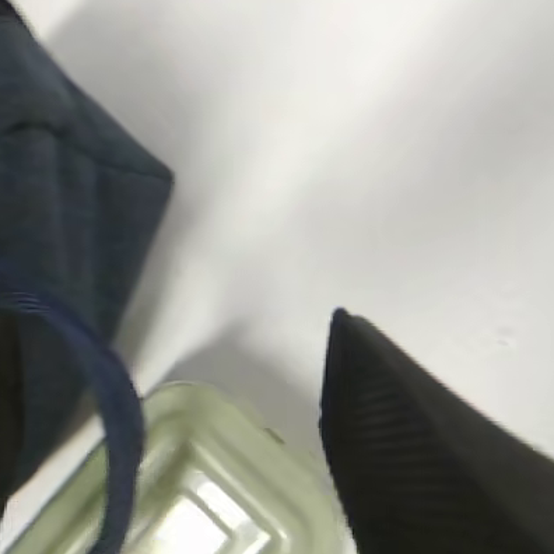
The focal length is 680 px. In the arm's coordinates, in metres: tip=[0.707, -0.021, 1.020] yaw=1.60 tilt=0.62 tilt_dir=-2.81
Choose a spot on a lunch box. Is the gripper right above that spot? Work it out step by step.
Lunch box: pixel (217, 508)
Spot straight below the gripper: (256, 344)
Gap right in the image ≈ -0.015 m
Gap up in the image ≈ -0.065 m
Image right, in the arm's axes = (cos(yaw), sin(yaw)) = (cos(1.60), sin(1.60)) = (-0.029, 1.000)
Image up, in the arm's axes = (-sin(yaw), cos(yaw)) = (-1.000, -0.029)
Move = gap right * image right + gap up * image up = -0.015 * (-0.029, 1.000) + (-0.065) * (-1.000, -0.029) = (0.065, -0.013) m
Goal = tip + move = (0.707, -0.021) + (0.065, -0.013) = (0.772, -0.034) m
Length of the move = sqrt(0.065^2 + (-0.013)^2) = 0.066 m
Lined up (within 0.02 m)? 0.066 >= 0.02, so no
